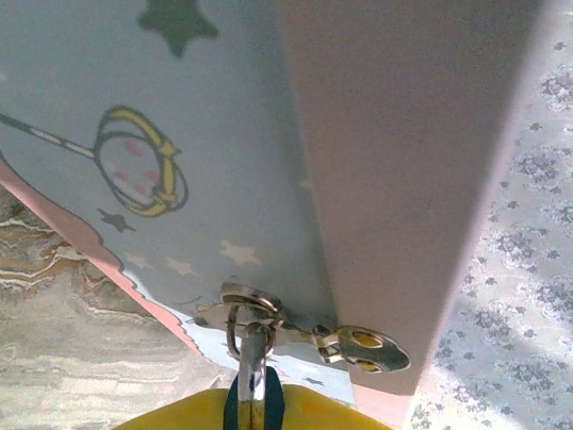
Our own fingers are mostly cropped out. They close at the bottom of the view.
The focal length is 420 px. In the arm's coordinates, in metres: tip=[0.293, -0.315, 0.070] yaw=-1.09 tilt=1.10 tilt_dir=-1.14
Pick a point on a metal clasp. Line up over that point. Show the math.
Metal clasp: at (362, 346)
Spot straight below the gripper: (75, 339)
Offset right in the image ~ 0.012 m
Offset up in the image ~ 0.017 m
Image right, in the arm's axes = (cos(yaw), sin(yaw)) = (cos(-1.09), sin(-1.09)) = (0.462, -0.887)
Image up, in the arm's axes = (-sin(yaw), cos(yaw)) = (0.887, 0.462)
Move = offset right * image right + offset up * image up = 0.012 * (0.462, -0.887) + 0.017 * (0.887, 0.462) = (0.021, -0.003) m
New position = tip + move = (0.293, -0.315) + (0.021, -0.003) = (0.314, -0.318) m
Distance to move = sqrt(0.021**2 + (-0.003)**2) = 0.021 m
Already lined up (within 0.02 m)? 0.021 >= 0.02, so no
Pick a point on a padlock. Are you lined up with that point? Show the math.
Padlock: at (240, 426)
Spot straight below the gripper: (75, 339)
Offset right in the image ~ -0.012 m (as if seen from straight overhead; perspective puts the point's pixel right of the landing spot)
Offset up in the image ~ 0.011 m (as if seen from straight overhead; perspective puts the point's pixel below the landing spot)
Image right, in the arm's axes = (cos(yaw), sin(yaw)) = (cos(-1.09), sin(-1.09)) = (0.462, -0.887)
Image up, in the arm's axes = (-sin(yaw), cos(yaw)) = (0.887, 0.462)
Move = offset right * image right + offset up * image up = -0.012 * (0.462, -0.887) + 0.011 * (0.887, 0.462) = (0.004, 0.016) m
New position = tip + move = (0.293, -0.315) + (0.004, 0.016) = (0.297, -0.299) m
Distance to move = sqrt(0.004**2 + 0.016**2) = 0.016 m
Lined up (within 0.02 m)? 0.016 < 0.02, so yes
